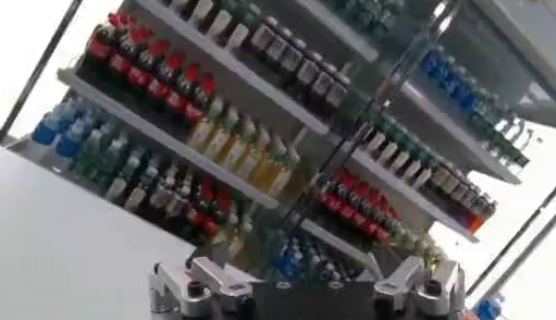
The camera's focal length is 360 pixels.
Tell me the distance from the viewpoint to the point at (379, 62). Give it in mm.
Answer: 1399 millimeters.
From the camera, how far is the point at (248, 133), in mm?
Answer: 1372 millimeters.
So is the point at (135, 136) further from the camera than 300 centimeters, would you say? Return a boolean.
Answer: False
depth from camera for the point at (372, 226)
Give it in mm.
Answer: 1578 millimeters.
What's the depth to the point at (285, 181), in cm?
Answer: 143.9 centimeters.
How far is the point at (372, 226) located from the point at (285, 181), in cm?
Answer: 46.2 centimeters.
